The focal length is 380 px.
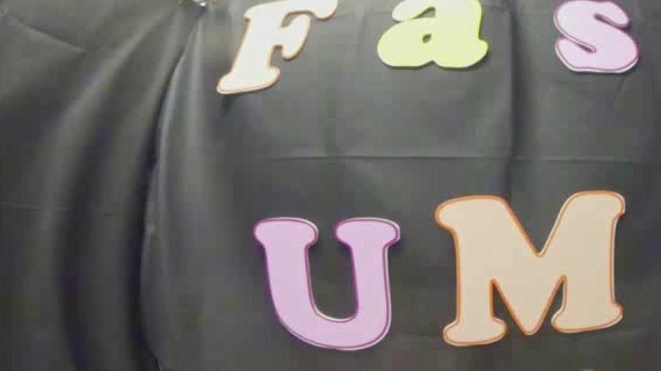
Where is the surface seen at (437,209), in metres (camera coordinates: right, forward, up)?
(0.193, 0.665, -0.049)

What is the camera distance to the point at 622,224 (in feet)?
1.79

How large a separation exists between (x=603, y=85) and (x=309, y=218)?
66.7 centimetres

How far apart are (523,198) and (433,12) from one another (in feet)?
1.68

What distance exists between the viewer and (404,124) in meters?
0.71

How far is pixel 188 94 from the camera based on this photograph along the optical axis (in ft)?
2.99

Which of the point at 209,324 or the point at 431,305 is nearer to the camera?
the point at 431,305

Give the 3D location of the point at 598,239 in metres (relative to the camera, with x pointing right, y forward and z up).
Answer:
(0.479, 0.555, -0.108)

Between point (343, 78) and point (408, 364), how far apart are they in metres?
0.67

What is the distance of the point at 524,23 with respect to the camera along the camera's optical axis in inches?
26.40

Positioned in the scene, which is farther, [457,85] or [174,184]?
[174,184]

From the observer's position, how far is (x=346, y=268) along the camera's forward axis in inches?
28.06

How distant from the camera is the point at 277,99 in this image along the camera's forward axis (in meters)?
0.82

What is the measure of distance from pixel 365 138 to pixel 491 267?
0.36 meters

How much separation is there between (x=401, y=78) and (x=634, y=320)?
73.4 cm

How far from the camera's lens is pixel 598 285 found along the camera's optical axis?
543mm

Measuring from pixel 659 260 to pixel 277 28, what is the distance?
104.0cm

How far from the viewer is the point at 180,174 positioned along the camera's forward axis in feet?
2.89

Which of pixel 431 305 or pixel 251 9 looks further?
pixel 251 9

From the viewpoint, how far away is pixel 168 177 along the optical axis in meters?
0.89

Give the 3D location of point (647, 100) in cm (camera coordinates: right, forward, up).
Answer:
(61.4, 55.9, 23.1)
